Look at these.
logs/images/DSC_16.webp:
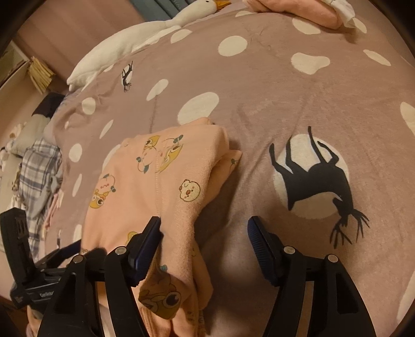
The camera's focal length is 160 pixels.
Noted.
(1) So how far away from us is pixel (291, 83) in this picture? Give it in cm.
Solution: 15.6
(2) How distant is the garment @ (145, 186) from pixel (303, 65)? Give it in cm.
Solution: 26.5
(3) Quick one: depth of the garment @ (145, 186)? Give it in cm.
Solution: 14.7
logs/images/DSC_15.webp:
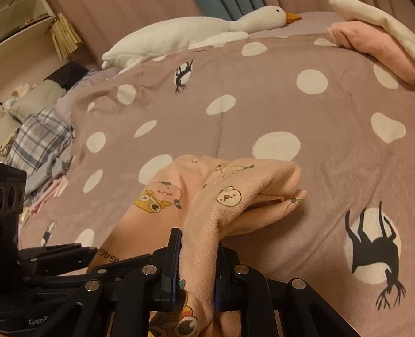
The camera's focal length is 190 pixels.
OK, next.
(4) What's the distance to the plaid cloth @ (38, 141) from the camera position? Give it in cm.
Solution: 66.2
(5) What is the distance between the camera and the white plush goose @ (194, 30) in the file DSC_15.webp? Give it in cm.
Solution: 55.0
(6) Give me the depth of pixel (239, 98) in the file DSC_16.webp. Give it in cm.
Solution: 18.6
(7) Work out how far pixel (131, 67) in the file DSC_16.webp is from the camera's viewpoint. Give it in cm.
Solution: 36.4
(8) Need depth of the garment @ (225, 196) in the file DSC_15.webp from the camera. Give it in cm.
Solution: 10.8
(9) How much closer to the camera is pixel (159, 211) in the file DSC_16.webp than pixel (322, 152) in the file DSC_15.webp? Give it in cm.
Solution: 9.2
